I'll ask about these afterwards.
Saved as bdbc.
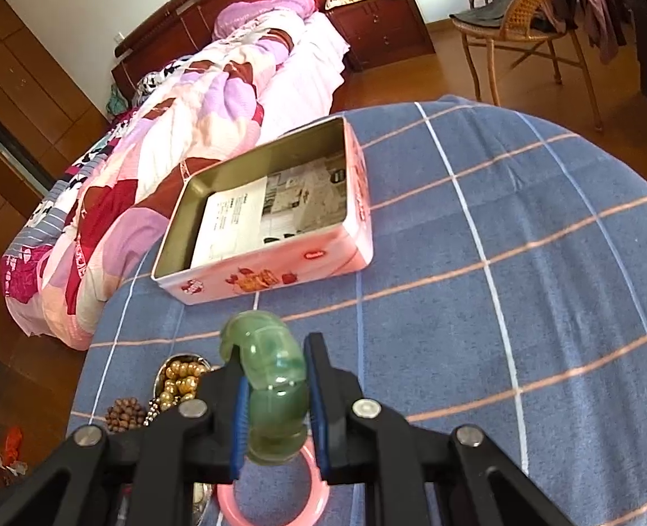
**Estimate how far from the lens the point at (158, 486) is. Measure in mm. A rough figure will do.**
49 mm

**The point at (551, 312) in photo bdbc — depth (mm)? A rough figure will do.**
169 mm

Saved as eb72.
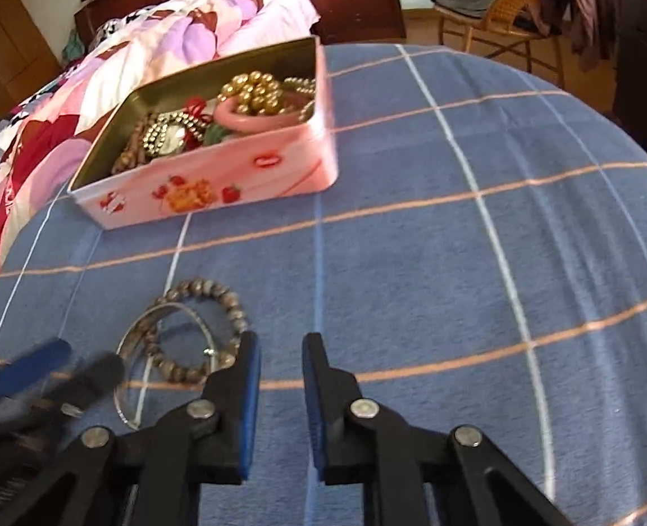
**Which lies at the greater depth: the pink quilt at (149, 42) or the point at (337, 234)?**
the pink quilt at (149, 42)

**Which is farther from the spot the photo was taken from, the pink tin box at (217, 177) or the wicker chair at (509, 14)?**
the wicker chair

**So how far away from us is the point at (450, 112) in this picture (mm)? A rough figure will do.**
218 mm

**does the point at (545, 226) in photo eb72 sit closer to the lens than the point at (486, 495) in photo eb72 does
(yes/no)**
no

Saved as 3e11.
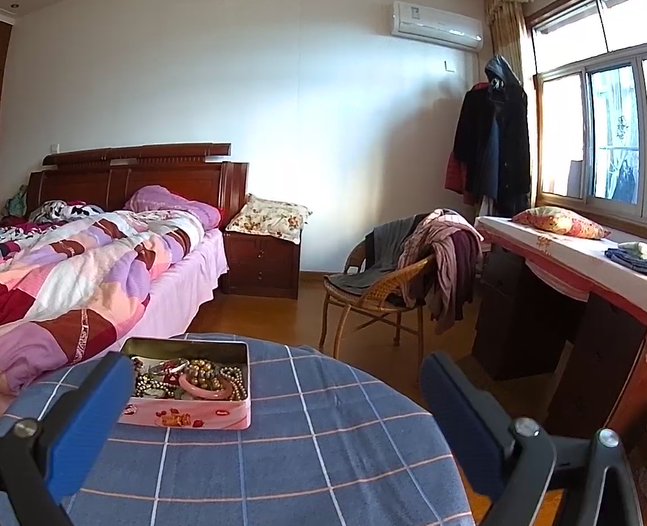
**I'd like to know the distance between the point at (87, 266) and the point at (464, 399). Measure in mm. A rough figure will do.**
1149 mm

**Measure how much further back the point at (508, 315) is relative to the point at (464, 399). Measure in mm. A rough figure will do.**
1358 mm

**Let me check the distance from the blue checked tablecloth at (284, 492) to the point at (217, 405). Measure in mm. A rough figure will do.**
135 mm

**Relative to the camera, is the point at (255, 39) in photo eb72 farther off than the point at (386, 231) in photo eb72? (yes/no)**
yes

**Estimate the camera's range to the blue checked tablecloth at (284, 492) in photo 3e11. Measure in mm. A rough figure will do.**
303 mm

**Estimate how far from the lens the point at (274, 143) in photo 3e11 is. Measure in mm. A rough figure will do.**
2486 mm

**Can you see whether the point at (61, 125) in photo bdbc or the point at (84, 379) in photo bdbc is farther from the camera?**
the point at (61, 125) in photo bdbc

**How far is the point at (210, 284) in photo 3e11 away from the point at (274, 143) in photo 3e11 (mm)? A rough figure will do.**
1225 mm

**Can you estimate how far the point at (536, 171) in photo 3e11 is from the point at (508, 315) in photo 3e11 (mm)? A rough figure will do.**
1505 mm

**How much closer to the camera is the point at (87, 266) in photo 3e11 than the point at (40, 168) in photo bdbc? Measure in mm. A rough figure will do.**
1300 mm

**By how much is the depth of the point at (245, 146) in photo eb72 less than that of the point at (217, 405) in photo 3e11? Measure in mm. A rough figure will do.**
197 mm

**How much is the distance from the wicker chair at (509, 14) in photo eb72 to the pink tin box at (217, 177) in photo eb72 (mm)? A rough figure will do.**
1012 mm

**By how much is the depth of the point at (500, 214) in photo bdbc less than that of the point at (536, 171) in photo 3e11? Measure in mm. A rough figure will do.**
2053 mm

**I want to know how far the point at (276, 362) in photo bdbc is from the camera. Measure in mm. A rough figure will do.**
94 mm

